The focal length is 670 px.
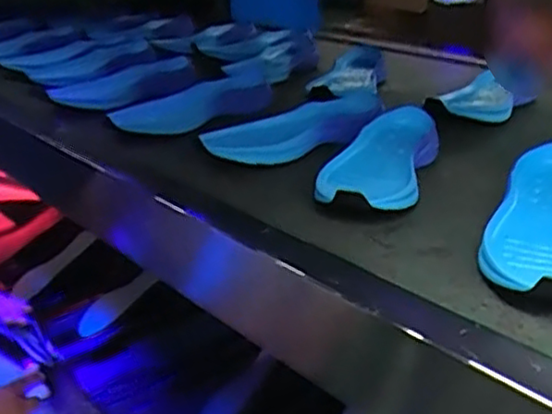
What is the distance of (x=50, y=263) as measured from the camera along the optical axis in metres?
1.454

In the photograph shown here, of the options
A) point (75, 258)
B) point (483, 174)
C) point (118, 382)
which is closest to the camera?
point (483, 174)

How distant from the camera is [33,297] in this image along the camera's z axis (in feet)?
4.635

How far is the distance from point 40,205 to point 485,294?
1388 millimetres

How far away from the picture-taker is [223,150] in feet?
2.436

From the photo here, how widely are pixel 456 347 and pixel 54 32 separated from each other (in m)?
1.303

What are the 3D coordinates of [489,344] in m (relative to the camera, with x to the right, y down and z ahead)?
(0.136, 0.088, 0.417)

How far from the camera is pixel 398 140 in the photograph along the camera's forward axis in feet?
2.436

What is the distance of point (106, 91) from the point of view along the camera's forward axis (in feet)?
3.526

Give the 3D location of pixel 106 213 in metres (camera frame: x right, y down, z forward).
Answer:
(-0.257, 0.010, 1.049)

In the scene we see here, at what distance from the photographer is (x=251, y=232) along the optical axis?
59.0cm

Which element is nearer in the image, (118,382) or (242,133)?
(242,133)

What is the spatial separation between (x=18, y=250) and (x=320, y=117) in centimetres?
101.8

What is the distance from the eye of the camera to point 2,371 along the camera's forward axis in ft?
3.100

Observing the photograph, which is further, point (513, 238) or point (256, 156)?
point (256, 156)

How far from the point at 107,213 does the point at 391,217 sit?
57.3 centimetres

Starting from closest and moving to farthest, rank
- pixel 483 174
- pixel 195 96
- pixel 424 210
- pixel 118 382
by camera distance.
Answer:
pixel 424 210, pixel 483 174, pixel 195 96, pixel 118 382

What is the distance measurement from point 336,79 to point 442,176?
1.303ft

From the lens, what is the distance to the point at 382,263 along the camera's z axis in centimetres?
54.0

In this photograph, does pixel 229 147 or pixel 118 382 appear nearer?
pixel 229 147

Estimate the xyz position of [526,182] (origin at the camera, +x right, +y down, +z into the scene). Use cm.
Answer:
(23.2, -2.3, 60.7)

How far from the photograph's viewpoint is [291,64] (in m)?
1.188

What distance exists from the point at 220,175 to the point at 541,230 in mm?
347
